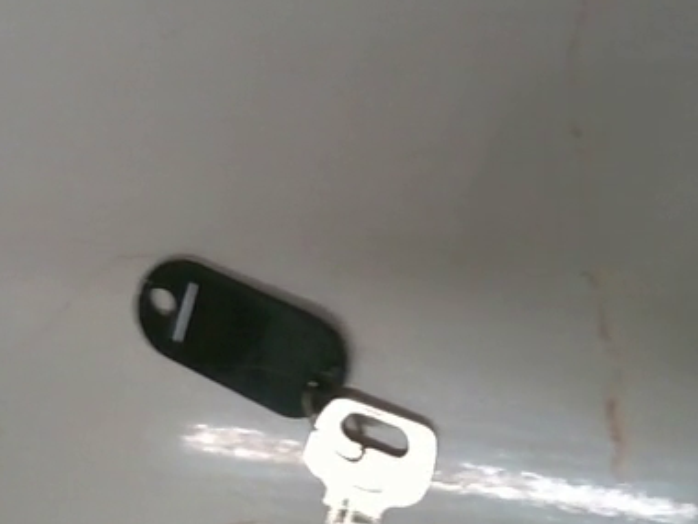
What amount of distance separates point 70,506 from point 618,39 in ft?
0.504

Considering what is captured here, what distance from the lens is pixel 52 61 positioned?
15.1 cm

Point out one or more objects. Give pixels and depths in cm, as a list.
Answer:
- black-tagged key (362, 467): 14.6 cm

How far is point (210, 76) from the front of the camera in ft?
0.467

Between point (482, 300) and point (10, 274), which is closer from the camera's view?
point (482, 300)

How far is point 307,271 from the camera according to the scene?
0.470 ft

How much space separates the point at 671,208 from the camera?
126 mm

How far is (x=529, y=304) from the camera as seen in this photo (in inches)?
5.25

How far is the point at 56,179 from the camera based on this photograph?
0.155 meters

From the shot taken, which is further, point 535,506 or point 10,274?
point 10,274

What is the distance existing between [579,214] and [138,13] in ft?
0.303

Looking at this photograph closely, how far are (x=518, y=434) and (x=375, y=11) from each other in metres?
0.081

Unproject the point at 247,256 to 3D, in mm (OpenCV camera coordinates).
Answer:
(-21, -1, 146)

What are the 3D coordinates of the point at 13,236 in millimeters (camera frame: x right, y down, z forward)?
(-77, -6, 160)

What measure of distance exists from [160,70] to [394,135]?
0.049m

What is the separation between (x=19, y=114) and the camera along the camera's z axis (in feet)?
0.508

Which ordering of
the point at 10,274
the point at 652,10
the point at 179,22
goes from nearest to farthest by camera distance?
the point at 652,10, the point at 179,22, the point at 10,274

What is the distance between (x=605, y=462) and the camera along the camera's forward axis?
0.134 meters
